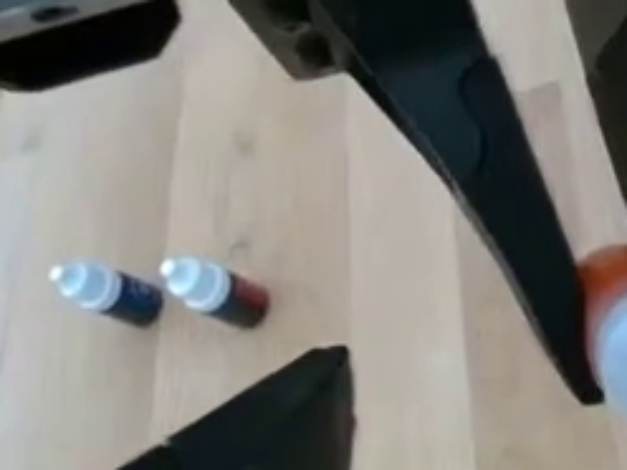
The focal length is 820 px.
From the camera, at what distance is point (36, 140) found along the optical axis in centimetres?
48.1

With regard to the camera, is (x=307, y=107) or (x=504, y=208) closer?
(x=504, y=208)

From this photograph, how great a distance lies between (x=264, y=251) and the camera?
0.36 m

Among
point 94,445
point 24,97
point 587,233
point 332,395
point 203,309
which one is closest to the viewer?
point 332,395

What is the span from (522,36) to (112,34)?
0.690 ft

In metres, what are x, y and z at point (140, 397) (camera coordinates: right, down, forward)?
(-0.071, 0.069, 0.370)

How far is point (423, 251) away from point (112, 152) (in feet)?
0.65

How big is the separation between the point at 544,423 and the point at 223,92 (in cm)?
23.2

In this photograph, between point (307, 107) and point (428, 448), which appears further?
point (307, 107)

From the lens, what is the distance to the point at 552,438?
0.26 metres

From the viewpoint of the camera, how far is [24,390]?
1.354 feet

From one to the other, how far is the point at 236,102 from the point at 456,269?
155 millimetres

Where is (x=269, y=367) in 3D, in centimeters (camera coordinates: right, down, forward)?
(-1.6, 5.3, 33.6)

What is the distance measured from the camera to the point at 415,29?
0.12 meters

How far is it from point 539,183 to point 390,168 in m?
0.22

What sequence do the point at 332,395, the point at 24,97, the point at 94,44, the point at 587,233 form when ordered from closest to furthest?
the point at 332,395 → the point at 94,44 → the point at 587,233 → the point at 24,97

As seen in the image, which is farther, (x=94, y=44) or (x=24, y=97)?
(x=24, y=97)

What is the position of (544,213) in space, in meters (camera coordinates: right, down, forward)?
(0.035, -0.003, 0.119)

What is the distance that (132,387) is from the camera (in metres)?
0.38

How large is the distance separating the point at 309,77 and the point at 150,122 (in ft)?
0.97

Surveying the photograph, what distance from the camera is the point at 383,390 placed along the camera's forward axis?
0.30 meters

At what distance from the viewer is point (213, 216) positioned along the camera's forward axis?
38.6cm

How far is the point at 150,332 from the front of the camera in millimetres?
382
